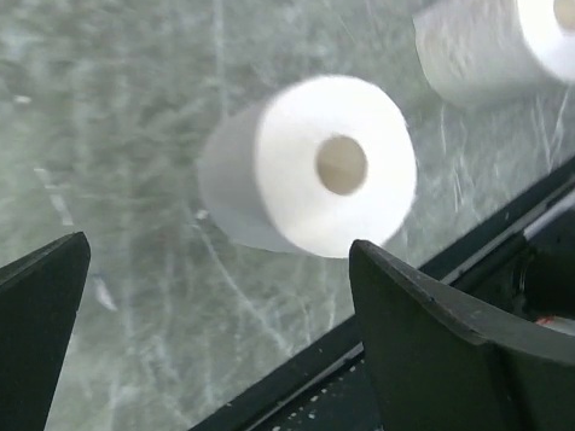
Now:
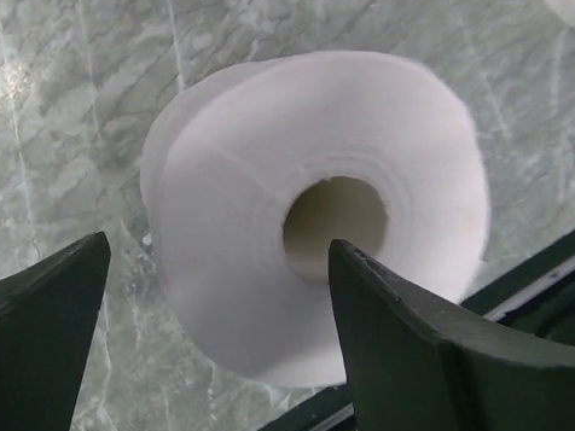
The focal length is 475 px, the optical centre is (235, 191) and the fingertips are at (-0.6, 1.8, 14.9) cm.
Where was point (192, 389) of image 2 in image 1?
[225, 333]
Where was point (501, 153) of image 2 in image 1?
[417, 176]
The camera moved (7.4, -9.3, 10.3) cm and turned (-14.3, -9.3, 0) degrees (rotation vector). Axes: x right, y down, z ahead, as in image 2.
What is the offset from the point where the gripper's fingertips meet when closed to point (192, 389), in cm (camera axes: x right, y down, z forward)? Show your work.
In image 1: (225, 333)
Lens distortion: small
Corrected for the turn = (225, 333) rotated by (14.3, 9.3, 0) degrees = (302, 211)
Disparity in y = 211 - 389 = -178 px
Pixels from centre = 211 - 191 = 20 px
Depth = (focal length · move down - pixels from centre · move ahead) / disparity = (475 · (-9.3) - 20 · 10.3) / (-178) = (-4417.5 - 206) / (-178) = -4623.5 / (-178) = 26.0 cm
Right of the camera = (x - centre x) · depth / focal length = (192 - 235) · 26.0 / 475 = -2.4 cm
Down from the camera = (y - centre y) · depth / focal length = (389 - 191) · 26.0 / 475 = 10.8 cm
From the fingertips = (right, down, depth) - fingertips = (-2.4, 10.8, 26.0) - (-0.6, 1.8, 14.9) = (-1.8, 9.0, 11.1) cm
Is that point where the fingertips would close? no
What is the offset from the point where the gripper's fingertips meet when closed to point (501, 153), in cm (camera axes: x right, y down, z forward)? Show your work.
In image 1: (417, 176)
Lens distortion: small
Corrected for the turn = (417, 176) rotated by (14.3, 9.3, 0) degrees = (523, 47)
Disparity in y = 47 - 153 = -106 px
Pixels from centre = 47 - 191 = -144 px
Depth = (focal length · move down - pixels from centre · move ahead) / disparity = (475 · (-9.3) - (-144) · 10.3) / (-106) = (-4417.5 - (-1483.2)) / (-106) = -2934.3 / (-106) = 27.7 cm
Right of the camera ≈ 15.7 cm
Down from the camera ≈ -2.2 cm
From the fingertips = (right, down, depth) - fingertips = (15.7, -2.2, 27.7) - (-0.6, 1.8, 14.9) = (16.3, -4.0, 12.8) cm
Is that point where the fingertips would close? no
